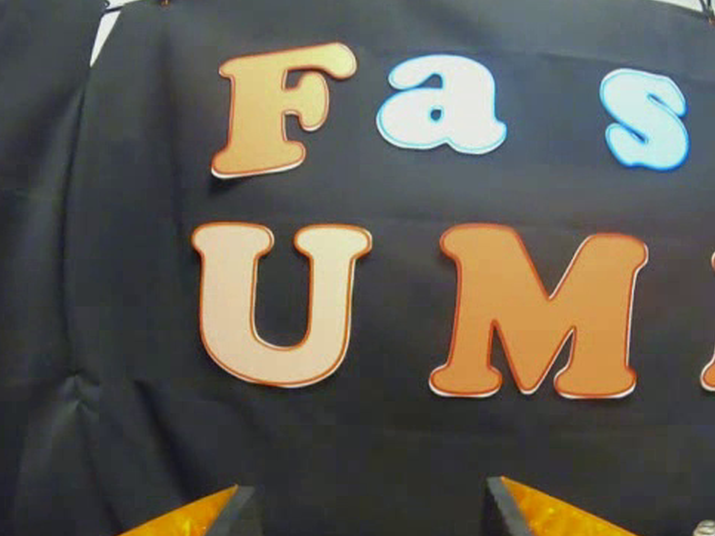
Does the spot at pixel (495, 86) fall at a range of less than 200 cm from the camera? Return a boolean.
true
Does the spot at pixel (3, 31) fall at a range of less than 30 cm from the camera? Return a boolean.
false
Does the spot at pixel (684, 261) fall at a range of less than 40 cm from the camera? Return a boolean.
false
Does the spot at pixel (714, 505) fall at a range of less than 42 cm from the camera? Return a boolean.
false
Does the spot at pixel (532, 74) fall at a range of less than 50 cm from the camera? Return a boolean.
false
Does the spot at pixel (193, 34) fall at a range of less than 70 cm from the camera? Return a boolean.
false
